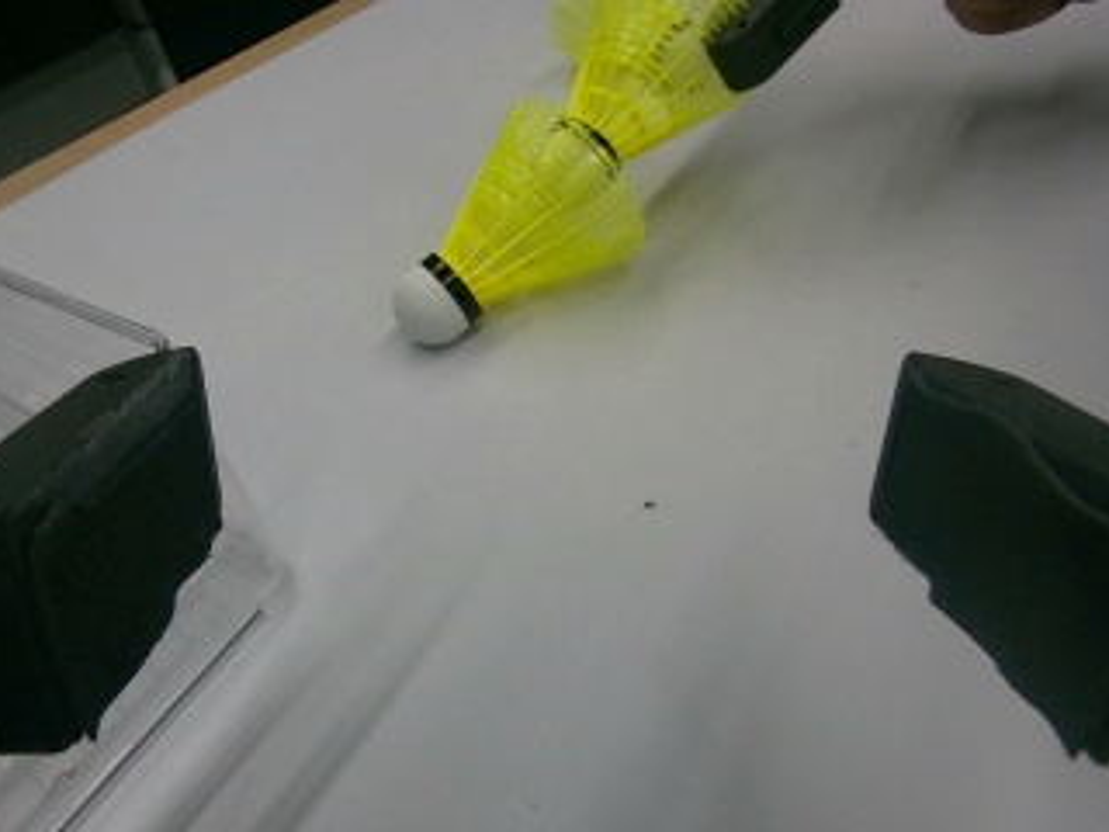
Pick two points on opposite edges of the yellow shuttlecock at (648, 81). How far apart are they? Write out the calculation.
Real size: about 4.9 cm
Edges: (577, 81), (722, 81)
Apparent size = 722 - 577 = 145 px
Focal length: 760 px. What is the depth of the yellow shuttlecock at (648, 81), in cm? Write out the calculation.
Distance = focal length * real size / apparent size = 760 * 4.9 / 145 = 25.7 cm
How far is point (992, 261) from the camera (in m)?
0.24
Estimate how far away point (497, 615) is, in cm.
18.0
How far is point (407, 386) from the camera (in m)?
0.24
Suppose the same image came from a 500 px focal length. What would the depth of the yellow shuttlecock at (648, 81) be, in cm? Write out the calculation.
Distance = focal length * real size / apparent size = 500 * 4.9 / 145 = 16.9 cm
